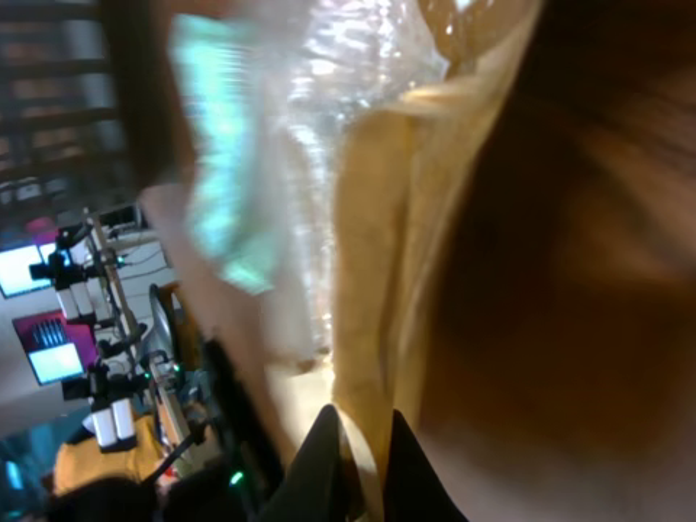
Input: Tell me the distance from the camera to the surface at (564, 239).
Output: About 10.4 cm
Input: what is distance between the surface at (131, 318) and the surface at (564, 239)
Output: About 250.1 cm
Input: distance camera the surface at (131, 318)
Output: About 233.6 cm
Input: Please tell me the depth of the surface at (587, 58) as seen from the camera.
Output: About 8.9 cm
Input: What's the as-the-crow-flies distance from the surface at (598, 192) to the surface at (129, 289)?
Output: About 268.2 cm
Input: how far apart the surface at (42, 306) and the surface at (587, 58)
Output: About 320.8 cm
